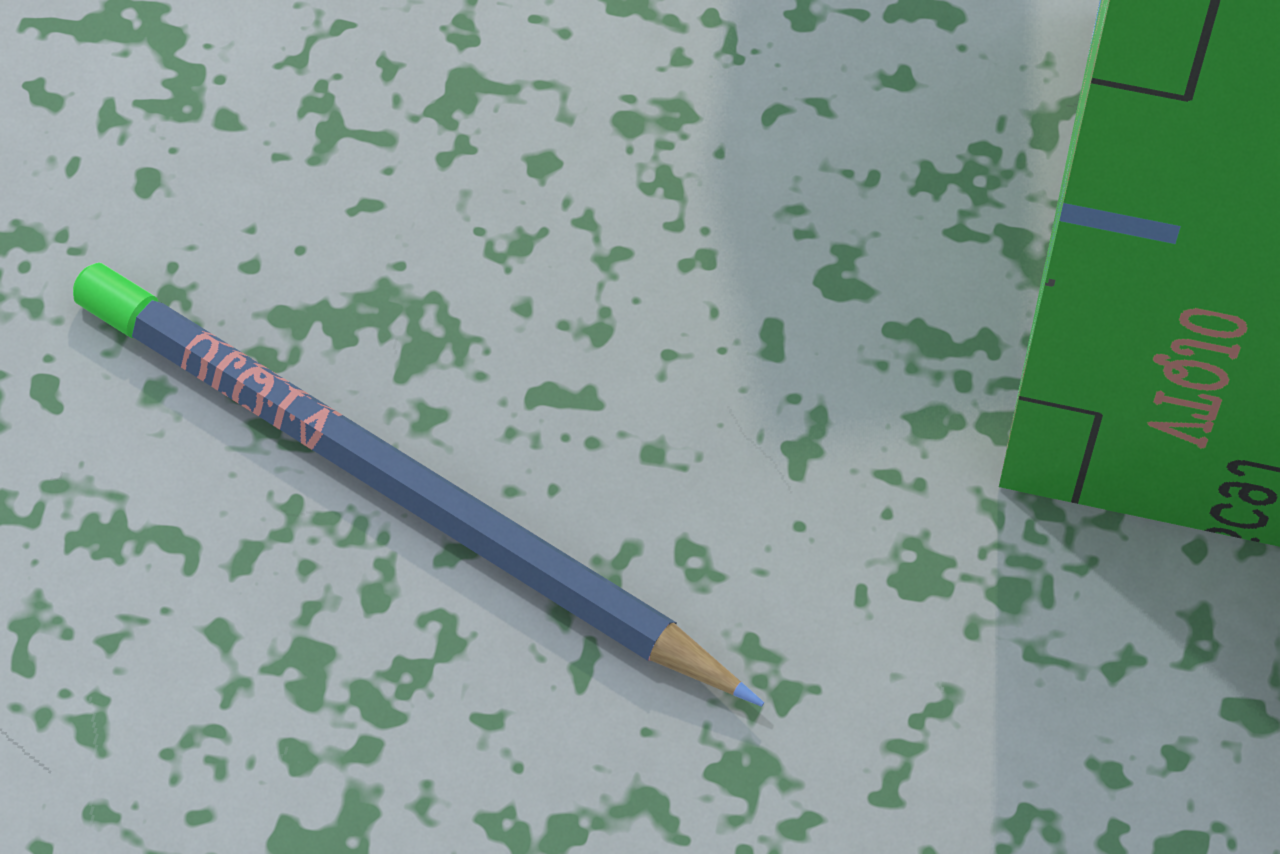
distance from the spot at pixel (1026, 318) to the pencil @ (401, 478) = 10.7 centimeters
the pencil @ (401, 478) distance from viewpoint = 42.7 centimeters
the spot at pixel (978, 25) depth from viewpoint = 48.2 centimeters
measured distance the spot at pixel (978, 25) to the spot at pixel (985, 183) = 3.4 centimeters
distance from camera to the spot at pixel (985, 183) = 46.5 centimeters
